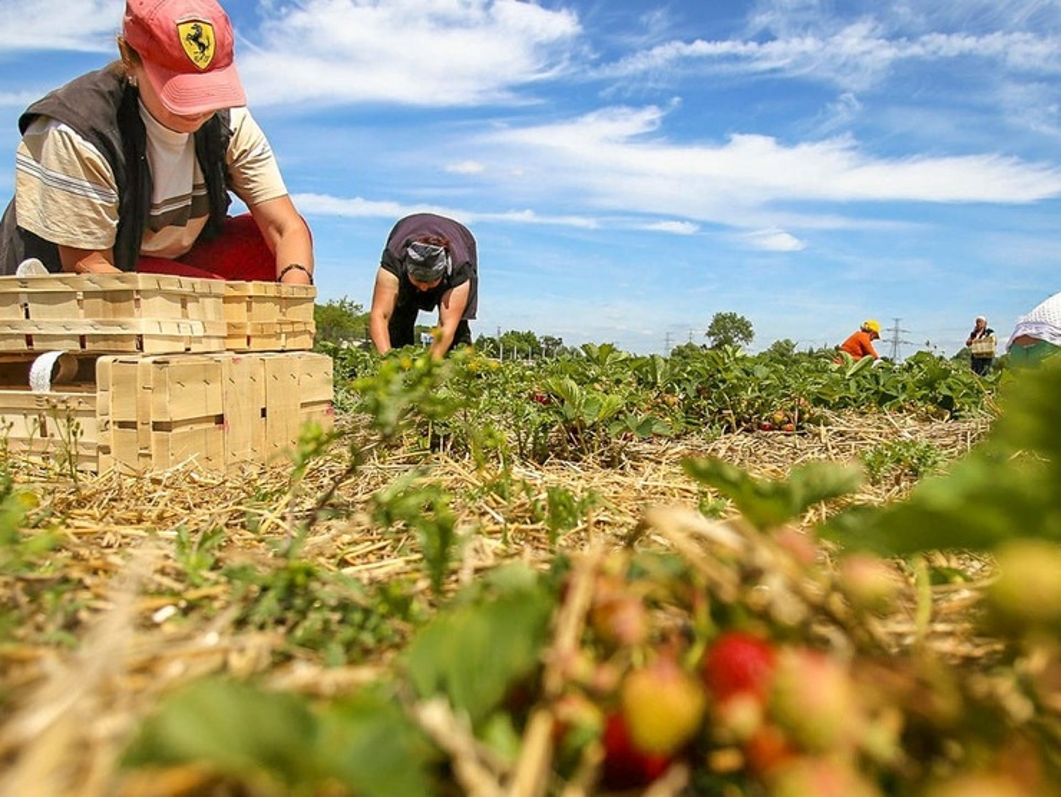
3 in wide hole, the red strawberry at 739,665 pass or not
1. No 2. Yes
2
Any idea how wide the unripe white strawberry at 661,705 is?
1.2 in
